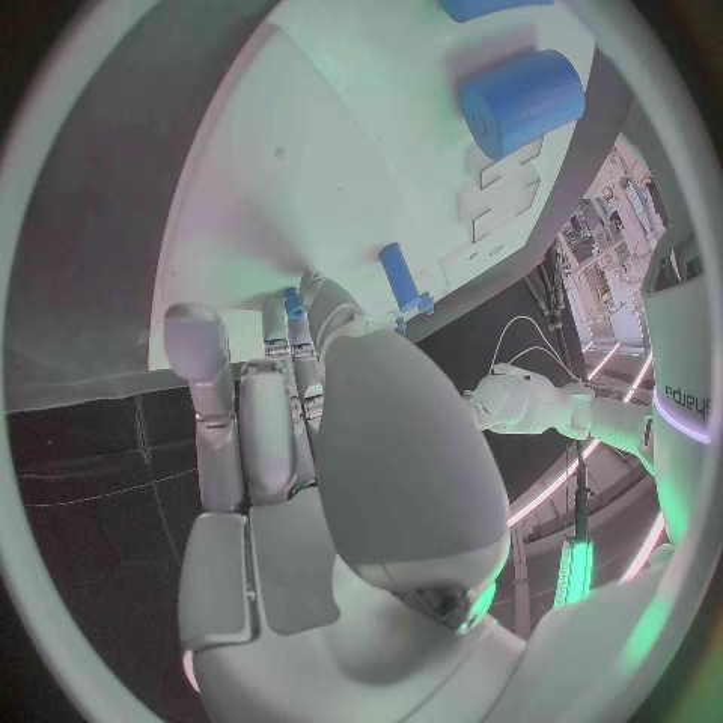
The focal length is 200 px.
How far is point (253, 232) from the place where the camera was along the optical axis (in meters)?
0.09

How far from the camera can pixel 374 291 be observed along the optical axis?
0.21 meters

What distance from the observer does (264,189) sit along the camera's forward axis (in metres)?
0.07

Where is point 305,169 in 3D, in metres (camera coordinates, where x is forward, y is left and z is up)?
(0.072, 0.021, 0.066)

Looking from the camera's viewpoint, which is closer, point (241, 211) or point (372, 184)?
point (241, 211)

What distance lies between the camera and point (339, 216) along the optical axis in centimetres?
10.3

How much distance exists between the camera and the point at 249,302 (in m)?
0.13

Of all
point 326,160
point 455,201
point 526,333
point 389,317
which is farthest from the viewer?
point 526,333

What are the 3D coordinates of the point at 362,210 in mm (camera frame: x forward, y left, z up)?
(106, -5, 70)

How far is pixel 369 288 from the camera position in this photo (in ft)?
0.64

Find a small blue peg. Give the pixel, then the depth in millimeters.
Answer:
(291, 303), 130 millimeters

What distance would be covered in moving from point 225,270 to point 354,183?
78 millimetres

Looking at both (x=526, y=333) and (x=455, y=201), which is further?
(x=526, y=333)

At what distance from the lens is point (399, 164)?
8.8 centimetres

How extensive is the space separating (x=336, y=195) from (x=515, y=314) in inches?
31.05

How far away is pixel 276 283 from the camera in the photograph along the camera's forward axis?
0.12m

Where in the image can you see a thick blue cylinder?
(520, 103)

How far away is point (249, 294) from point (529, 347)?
2.781ft

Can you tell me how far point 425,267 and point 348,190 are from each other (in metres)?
0.14
